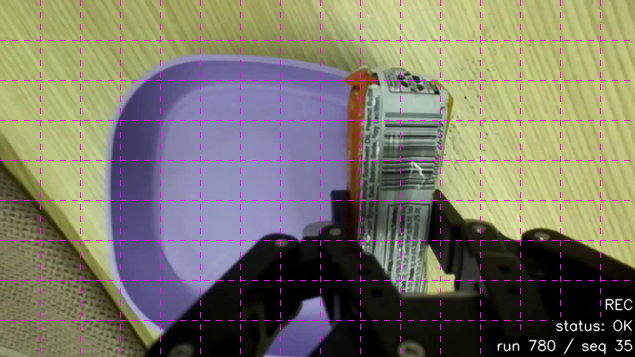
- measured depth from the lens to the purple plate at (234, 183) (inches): 9.5
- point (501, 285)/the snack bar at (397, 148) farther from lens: snack bar at (397, 148)
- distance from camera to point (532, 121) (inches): 8.8
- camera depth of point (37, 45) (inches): 9.2
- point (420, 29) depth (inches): 8.6
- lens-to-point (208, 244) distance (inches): 9.9
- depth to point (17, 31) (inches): 9.1
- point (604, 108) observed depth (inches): 8.7
